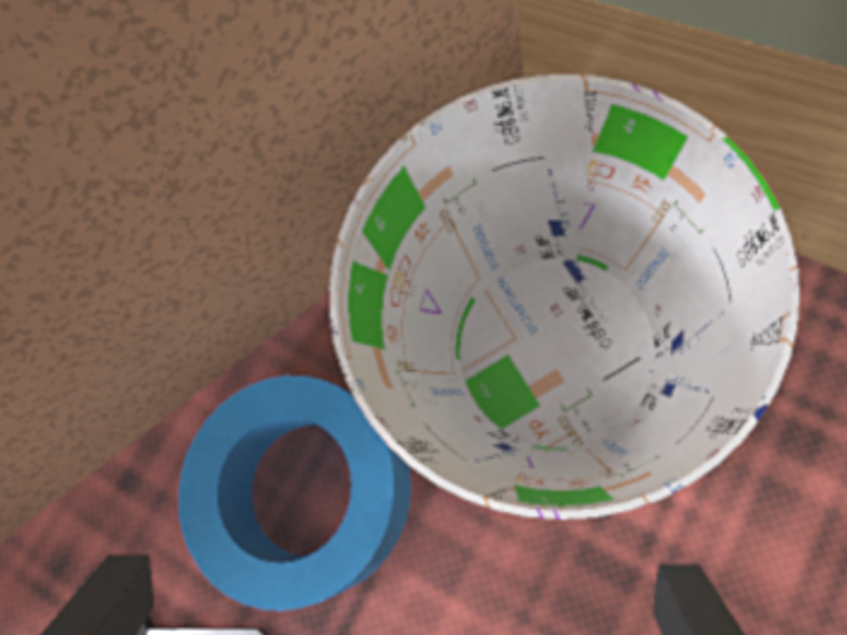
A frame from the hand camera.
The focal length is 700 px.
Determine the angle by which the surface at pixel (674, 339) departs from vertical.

15°.

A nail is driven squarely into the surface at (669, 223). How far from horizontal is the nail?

13°.

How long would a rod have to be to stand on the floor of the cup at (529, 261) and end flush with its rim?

6 centimetres.

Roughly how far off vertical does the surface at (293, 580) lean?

90°.

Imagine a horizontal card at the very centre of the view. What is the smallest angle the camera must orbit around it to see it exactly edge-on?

72°.

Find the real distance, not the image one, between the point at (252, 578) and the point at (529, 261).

10 centimetres.

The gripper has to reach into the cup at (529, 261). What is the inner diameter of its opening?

7 centimetres.

